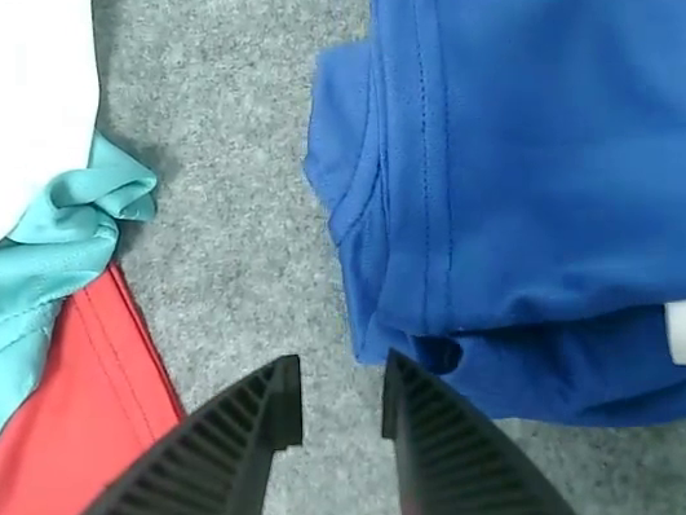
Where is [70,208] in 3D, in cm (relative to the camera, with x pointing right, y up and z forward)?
(-8.4, 1.5, 17.9)

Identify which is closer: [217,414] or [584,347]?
[217,414]

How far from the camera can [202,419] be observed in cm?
10.5

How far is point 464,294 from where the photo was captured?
0.15 metres

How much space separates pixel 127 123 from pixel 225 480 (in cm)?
15.6

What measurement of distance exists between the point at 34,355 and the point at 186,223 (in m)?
0.07

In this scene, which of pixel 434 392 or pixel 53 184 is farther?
pixel 53 184

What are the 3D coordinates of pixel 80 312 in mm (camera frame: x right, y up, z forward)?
(-92, -19, 203)

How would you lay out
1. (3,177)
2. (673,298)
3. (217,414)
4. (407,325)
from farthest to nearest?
(3,177), (407,325), (673,298), (217,414)

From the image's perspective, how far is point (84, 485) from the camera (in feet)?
0.65

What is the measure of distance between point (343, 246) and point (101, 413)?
10.3 cm

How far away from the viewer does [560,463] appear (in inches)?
7.28

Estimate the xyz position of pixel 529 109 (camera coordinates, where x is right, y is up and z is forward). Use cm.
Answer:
(4.6, 3.7, 14.7)

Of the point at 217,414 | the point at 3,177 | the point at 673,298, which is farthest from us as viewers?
the point at 3,177

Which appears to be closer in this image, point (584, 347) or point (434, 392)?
point (434, 392)

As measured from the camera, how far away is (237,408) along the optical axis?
110mm

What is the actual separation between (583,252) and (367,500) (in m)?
0.11

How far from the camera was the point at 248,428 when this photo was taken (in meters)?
0.11

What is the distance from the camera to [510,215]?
147 mm

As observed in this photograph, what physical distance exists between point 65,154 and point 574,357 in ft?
0.55

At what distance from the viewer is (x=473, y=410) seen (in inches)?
4.25

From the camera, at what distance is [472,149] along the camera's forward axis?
0.15 meters
